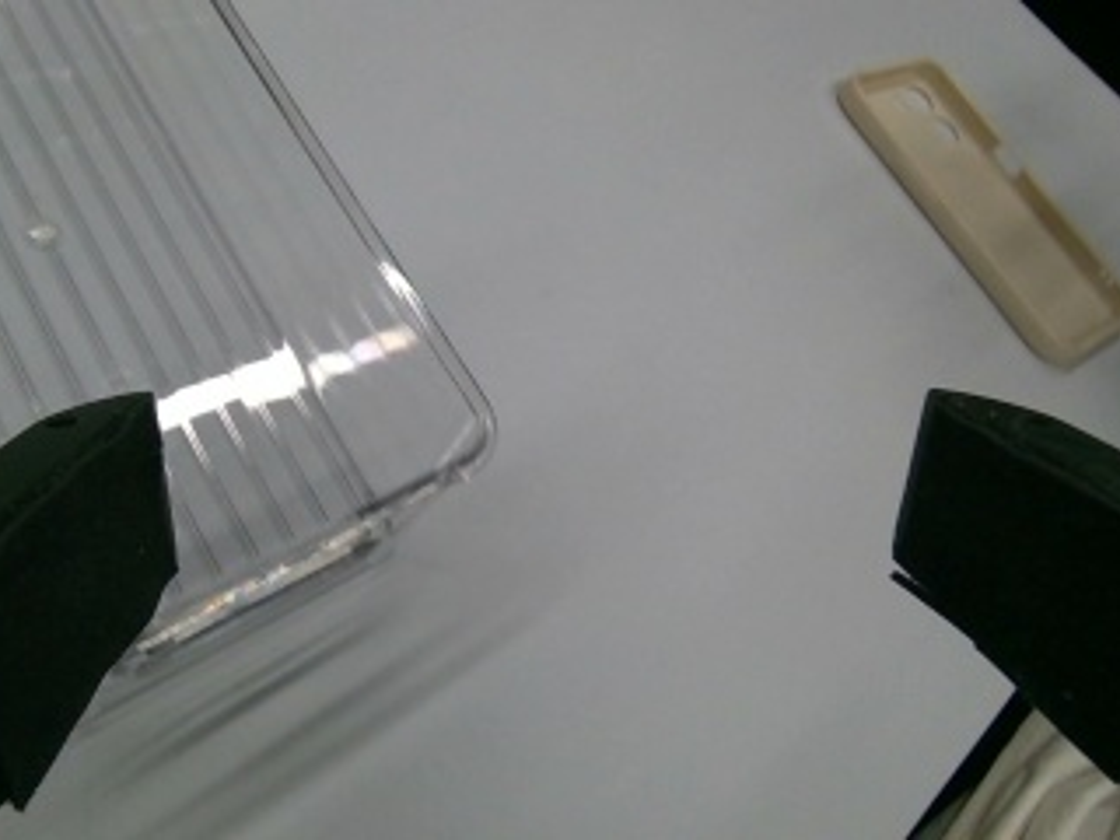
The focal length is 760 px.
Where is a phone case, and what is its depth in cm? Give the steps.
Location: (992, 211)
Endpoints: (871, 70), (1102, 347)
Apparent span = sqrt((1102 - 871)^2 + (347 - 70)^2) = 361 px
Actual span: about 17.3 cm
Depth = focal length * actual span / apparent span = 760 * 17.3 / 361 = 36.4 cm
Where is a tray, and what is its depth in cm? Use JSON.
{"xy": [75, 278], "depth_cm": 20.7}
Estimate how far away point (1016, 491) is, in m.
0.07
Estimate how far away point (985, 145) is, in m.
0.40
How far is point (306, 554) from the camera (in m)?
0.20
